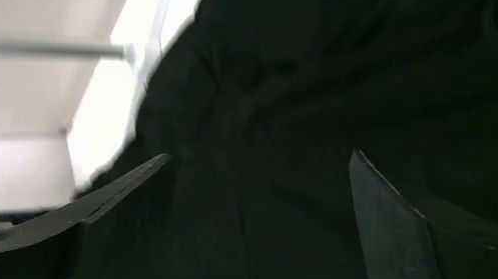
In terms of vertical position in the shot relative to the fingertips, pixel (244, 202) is further down.
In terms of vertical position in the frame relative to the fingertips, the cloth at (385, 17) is further up.
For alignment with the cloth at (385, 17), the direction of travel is right.
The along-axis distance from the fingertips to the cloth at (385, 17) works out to 4.6 in.
